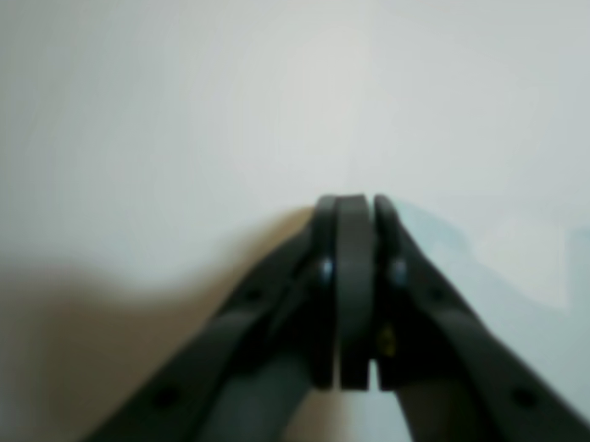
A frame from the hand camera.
A string stretched from the surface at x=561, y=290 to the surface at x=576, y=174 would measure 29 mm.
The surface at x=516, y=162 lies at roughly 111 mm from the camera.
Depth comparison of the surface at x=578, y=352 and the surface at x=291, y=200: the farther is the surface at x=291, y=200.
The surface at x=561, y=290 lies at roughly 109 mm from the camera.
